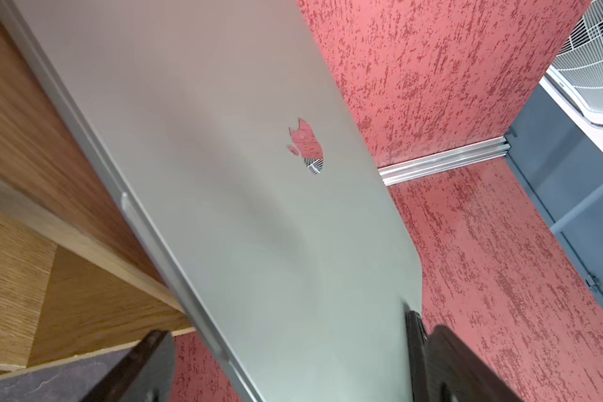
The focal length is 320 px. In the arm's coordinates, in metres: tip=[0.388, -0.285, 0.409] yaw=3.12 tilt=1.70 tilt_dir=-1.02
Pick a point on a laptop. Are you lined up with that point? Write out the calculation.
Laptop: at (216, 174)
Where the gripper would land if lowered straight down: (246, 356)
Error right in the image ≈ -0.053 m
Error up in the image ≈ 0.013 m
Image right, in the arm's axes = (cos(yaw), sin(yaw)) = (cos(3.12), sin(3.12)) = (-1.000, 0.022)
Image up, in the arm's axes = (-sin(yaw), cos(yaw)) = (-0.022, -1.000)
Move = error right * image right + error up * image up = -0.053 * (-1.000, 0.022) + 0.013 * (-0.022, -1.000) = (0.053, -0.014) m
Target = tip + move = (0.388, -0.285) + (0.053, -0.014) = (0.441, -0.299) m
Length of the move = sqrt(0.053^2 + (-0.014)^2) = 0.055 m
Lined up (within 0.02 m)? 0.055 >= 0.02, so no
